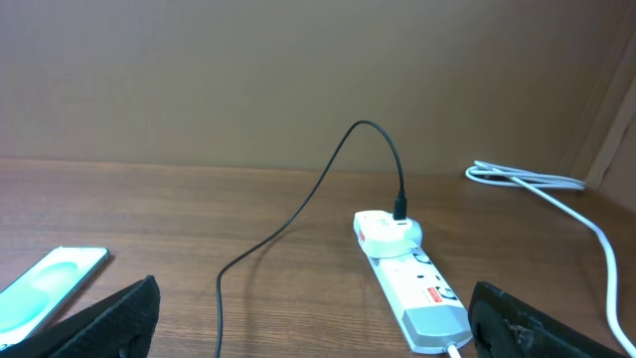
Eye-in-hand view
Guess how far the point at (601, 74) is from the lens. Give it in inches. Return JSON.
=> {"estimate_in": 22.1}
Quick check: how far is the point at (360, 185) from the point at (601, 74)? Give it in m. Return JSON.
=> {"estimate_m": 0.465}
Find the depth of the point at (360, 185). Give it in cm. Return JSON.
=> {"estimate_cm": 59.2}
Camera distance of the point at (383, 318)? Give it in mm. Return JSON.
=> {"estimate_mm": 321}
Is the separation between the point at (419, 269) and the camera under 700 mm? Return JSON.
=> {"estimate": true}
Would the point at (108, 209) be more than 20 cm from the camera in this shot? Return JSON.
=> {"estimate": true}
